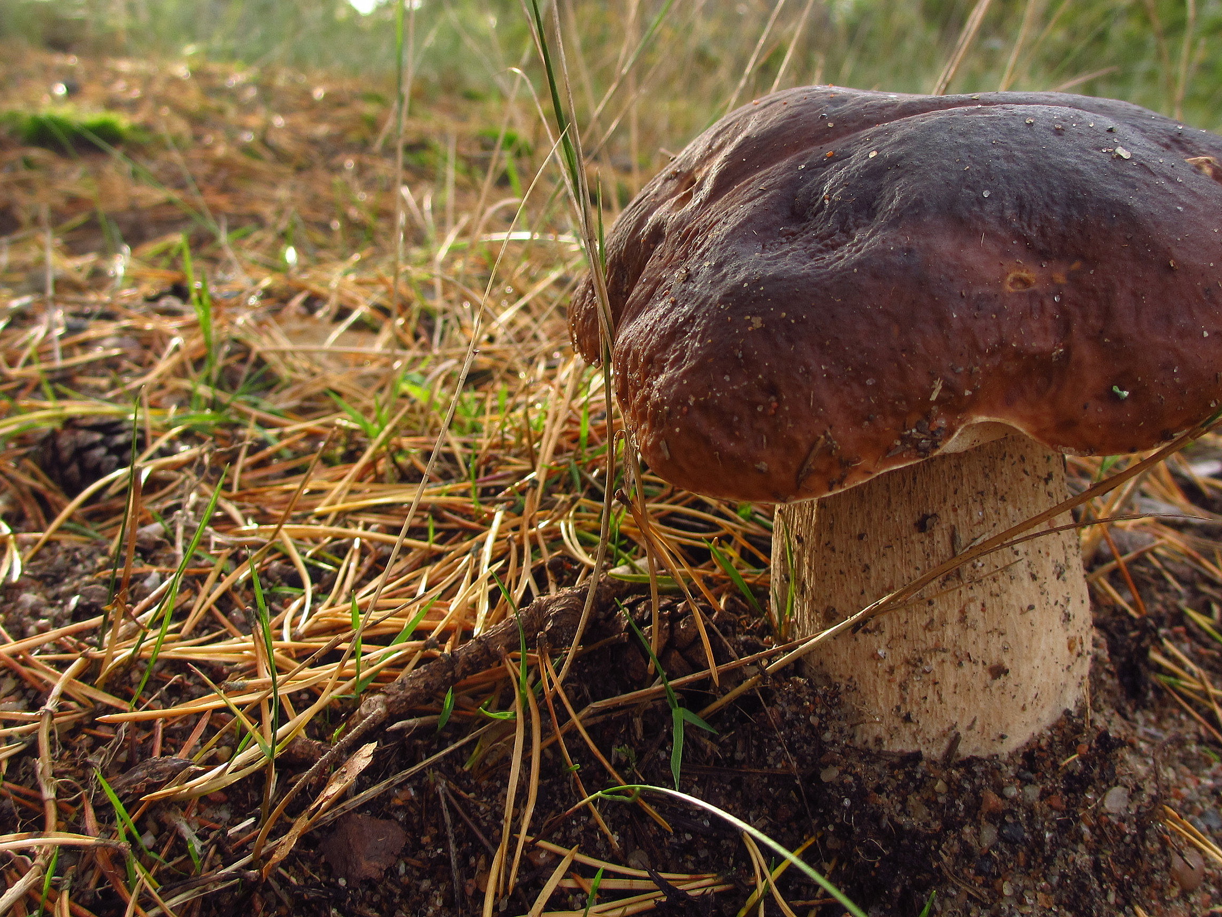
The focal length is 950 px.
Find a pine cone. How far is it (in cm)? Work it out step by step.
Pixel: (85, 451)
Endpoints: (42, 468), (134, 427)
Apparent size = √((134 − 42)² + (468 − 427)²) = 101 px
Physical size ≈ 3.7 cm
Distance from the camera = focal length × physical size / apparent size = 950 × 3.7 / 101 = 34.8 cm
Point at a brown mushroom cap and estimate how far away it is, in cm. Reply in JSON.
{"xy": [952, 284], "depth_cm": 19.1}
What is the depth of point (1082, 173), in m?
0.201
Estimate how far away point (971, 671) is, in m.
0.247
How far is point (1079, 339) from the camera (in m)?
0.195
